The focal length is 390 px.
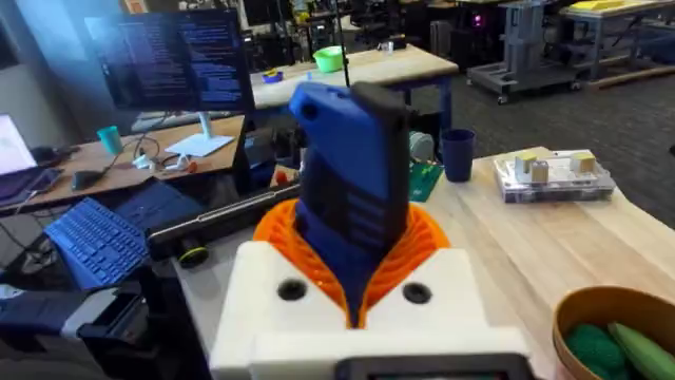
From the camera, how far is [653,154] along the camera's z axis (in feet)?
7.643

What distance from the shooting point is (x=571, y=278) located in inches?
22.33

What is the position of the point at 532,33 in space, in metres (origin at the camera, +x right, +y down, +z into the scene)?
(1.761, -1.405, 3.573)

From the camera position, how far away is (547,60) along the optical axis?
3942mm

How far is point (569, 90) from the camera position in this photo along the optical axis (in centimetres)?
355.1

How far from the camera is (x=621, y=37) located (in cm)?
383.7

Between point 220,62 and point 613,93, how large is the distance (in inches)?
135.01

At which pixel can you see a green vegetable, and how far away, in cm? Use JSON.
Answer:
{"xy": [625, 344], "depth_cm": 40.1}

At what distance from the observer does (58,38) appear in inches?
95.04

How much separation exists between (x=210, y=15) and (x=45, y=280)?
1766 mm

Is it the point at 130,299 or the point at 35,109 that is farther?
the point at 35,109

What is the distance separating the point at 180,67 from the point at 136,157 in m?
0.417

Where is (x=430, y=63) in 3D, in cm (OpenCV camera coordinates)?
(49.0, -66.8, 213.3)

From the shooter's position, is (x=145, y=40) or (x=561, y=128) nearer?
(x=145, y=40)

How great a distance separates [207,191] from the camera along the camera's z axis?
4.918 ft

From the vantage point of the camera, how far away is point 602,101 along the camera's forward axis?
125.48 inches

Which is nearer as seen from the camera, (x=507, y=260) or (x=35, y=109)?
(x=507, y=260)

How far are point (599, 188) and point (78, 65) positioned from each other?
291.2 centimetres
